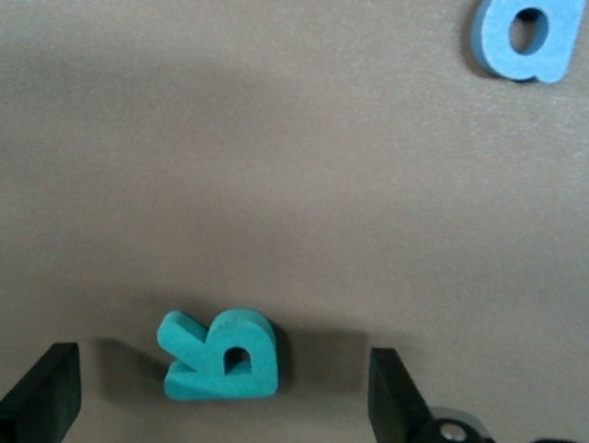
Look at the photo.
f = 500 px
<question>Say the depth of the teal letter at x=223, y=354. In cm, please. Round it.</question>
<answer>Roughly 14 centimetres from the viewpoint.</answer>
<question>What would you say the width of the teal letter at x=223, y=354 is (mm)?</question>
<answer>Best guess: 30 millimetres.</answer>
